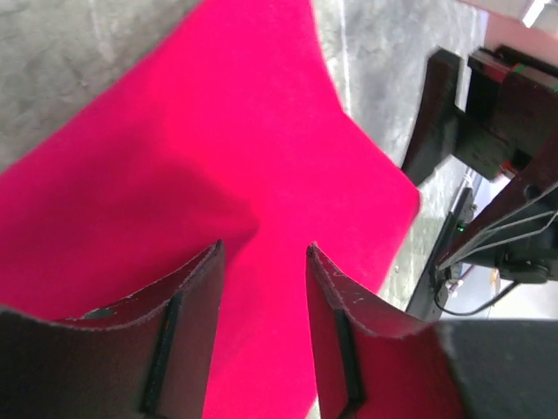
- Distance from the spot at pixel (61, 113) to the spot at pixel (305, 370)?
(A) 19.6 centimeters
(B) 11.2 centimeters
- A
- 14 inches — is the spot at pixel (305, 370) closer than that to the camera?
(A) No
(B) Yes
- B
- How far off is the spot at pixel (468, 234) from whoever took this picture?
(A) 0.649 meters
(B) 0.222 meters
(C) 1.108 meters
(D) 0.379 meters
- B
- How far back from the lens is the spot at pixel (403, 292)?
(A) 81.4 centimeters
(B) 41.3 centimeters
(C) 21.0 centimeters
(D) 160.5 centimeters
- B
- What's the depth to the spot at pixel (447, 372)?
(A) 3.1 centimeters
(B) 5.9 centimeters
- A
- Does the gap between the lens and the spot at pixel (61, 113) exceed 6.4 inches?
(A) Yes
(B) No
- B
